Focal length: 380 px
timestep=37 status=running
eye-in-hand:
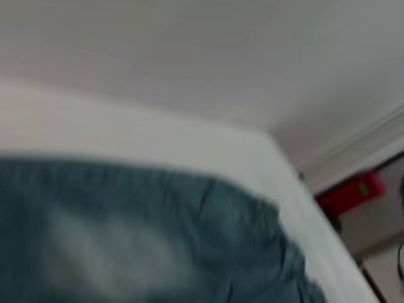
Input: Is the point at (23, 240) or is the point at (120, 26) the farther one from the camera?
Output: The point at (120, 26).
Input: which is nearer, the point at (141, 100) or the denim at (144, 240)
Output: The denim at (144, 240).
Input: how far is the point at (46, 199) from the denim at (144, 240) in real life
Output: 0.100 m.
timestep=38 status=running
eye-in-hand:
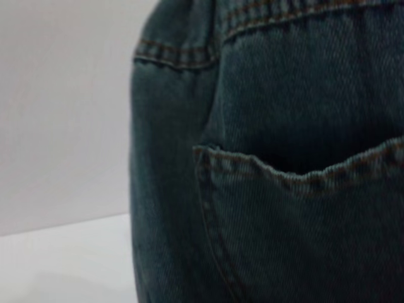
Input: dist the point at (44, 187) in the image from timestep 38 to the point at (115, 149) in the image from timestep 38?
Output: 0.087 m.
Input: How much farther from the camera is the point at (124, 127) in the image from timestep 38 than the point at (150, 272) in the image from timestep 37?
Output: 0.100 m.
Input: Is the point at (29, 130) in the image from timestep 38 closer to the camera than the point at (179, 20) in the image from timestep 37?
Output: Yep.
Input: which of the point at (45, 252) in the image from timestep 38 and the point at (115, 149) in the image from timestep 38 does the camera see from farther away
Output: The point at (115, 149) in the image from timestep 38.
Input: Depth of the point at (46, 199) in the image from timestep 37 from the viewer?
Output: 0.304 m.
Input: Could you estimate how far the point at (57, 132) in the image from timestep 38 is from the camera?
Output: 0.369 m.
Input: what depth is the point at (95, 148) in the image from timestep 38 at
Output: 0.411 m.
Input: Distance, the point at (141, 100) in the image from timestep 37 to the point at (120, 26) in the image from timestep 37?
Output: 0.143 m.
